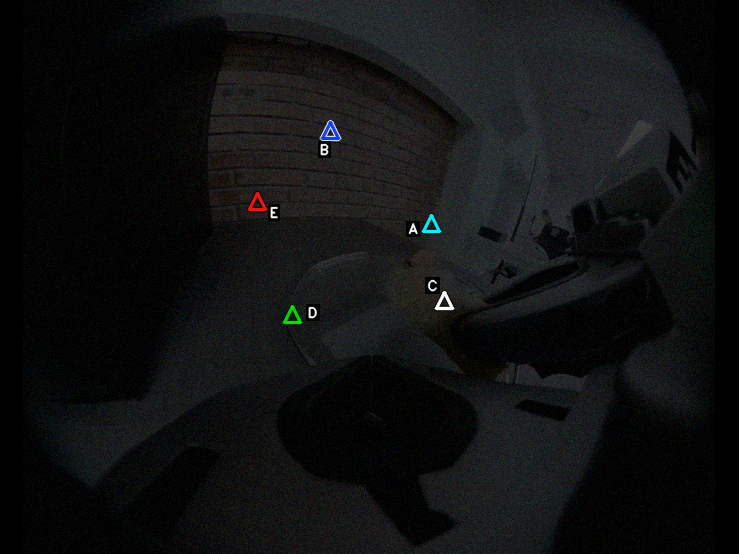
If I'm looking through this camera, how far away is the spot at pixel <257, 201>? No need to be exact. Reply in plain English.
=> Looks like 470 millimeters.
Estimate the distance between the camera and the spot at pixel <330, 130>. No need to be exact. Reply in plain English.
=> 474 millimeters.
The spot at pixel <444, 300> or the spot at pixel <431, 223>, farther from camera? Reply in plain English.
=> I think the spot at pixel <431, 223>.
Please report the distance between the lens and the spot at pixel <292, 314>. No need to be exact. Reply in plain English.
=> Roughly 167 millimeters from the viewpoint.
